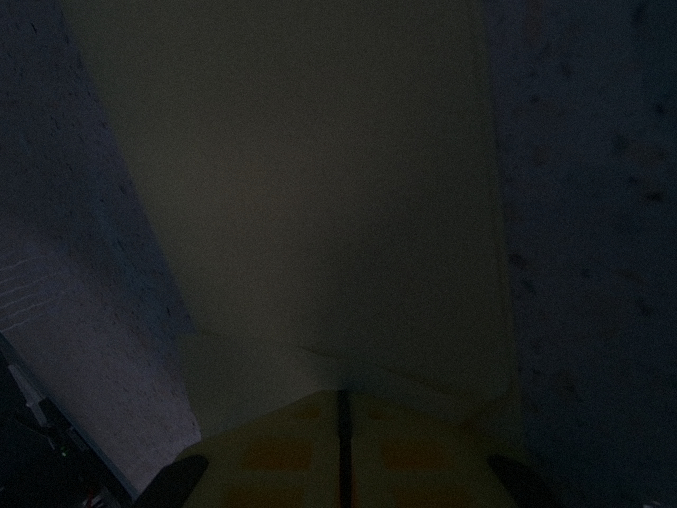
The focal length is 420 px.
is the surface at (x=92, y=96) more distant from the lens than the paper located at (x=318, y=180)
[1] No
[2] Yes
2
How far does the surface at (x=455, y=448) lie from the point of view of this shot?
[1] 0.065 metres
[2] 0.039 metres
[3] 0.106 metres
1
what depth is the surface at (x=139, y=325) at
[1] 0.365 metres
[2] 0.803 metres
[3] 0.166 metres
3
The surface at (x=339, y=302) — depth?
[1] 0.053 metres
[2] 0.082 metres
2
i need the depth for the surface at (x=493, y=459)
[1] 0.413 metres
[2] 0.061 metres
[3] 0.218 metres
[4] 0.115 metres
2
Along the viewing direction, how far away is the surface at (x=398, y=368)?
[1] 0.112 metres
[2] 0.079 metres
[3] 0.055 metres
2
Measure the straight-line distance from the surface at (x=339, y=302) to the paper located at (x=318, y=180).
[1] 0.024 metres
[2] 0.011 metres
1
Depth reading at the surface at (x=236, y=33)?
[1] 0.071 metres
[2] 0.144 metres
1
